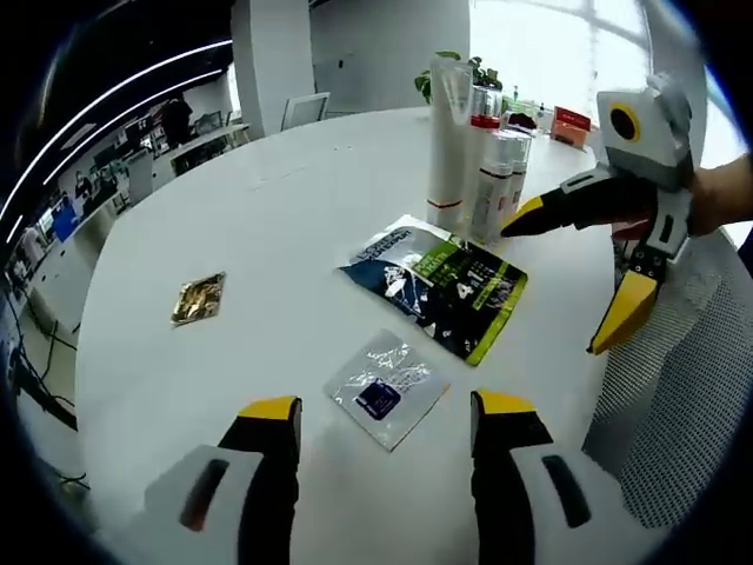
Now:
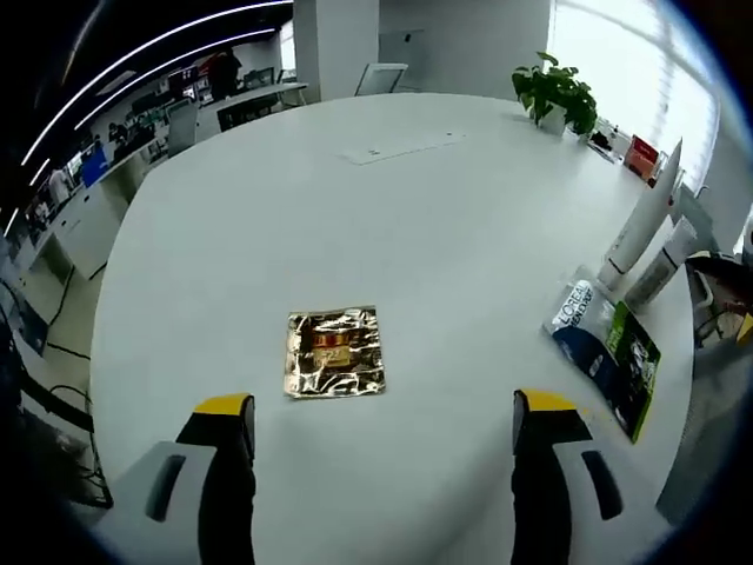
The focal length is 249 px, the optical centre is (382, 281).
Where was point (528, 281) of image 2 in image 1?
[339, 237]
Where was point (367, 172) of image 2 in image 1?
[253, 194]
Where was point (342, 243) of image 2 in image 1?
[221, 242]
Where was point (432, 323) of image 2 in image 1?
[253, 274]
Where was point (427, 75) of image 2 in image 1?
[361, 98]
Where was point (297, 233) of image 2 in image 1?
[198, 242]
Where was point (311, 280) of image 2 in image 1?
[198, 266]
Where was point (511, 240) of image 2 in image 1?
[338, 214]
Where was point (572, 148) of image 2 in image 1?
hidden
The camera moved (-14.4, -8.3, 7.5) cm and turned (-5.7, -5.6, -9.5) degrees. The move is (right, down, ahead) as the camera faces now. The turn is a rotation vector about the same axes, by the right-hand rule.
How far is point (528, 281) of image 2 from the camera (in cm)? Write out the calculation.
In image 1: (339, 237)
Lens distortion: too large to triangulate
Estimated depth ≈ 19.8 cm
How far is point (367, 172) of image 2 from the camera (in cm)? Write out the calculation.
In image 1: (253, 194)
Lens distortion: too large to triangulate
Estimated depth ≈ 31.6 cm
